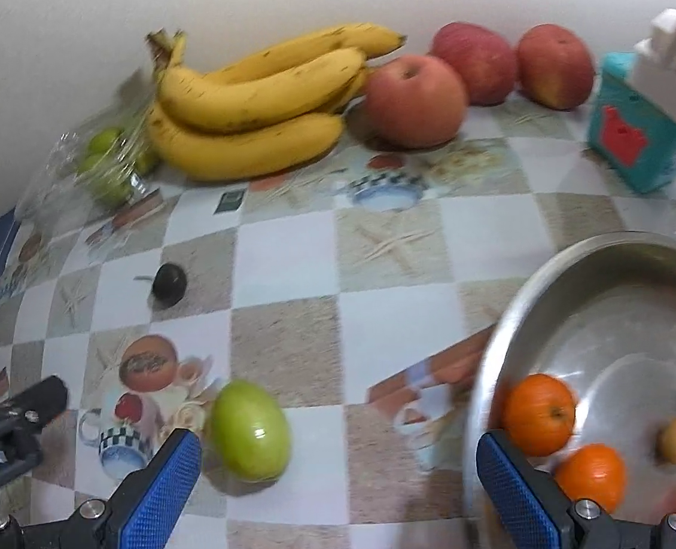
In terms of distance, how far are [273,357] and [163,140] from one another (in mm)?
202

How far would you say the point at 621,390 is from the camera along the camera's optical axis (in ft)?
0.47

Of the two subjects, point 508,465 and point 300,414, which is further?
point 300,414

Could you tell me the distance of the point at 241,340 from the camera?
7.92 inches

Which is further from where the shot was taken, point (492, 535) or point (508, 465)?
point (492, 535)

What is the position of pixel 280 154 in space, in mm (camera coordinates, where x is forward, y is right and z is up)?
(248, -40, 86)

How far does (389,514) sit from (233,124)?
25.9cm

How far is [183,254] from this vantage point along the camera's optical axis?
0.799ft

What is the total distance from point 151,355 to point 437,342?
175 millimetres

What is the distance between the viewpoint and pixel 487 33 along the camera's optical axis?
23.5 centimetres

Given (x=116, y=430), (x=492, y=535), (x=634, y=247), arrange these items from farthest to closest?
(x=116, y=430) > (x=634, y=247) > (x=492, y=535)

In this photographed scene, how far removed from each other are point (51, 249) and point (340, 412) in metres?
0.35

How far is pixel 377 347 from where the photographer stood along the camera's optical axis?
18.2 centimetres

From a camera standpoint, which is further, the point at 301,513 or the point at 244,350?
the point at 244,350

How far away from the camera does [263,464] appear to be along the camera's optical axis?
0.14 meters

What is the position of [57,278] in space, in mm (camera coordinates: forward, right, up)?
(274, -264, 8)

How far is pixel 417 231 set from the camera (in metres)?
0.21

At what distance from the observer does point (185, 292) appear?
22.8 cm

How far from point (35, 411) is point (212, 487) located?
0.10 meters

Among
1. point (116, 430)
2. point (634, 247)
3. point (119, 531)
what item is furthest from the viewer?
point (116, 430)

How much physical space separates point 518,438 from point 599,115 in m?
0.23

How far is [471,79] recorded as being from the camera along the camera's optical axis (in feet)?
0.80

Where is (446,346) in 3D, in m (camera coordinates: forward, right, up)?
(0.176, 0.055, -0.035)
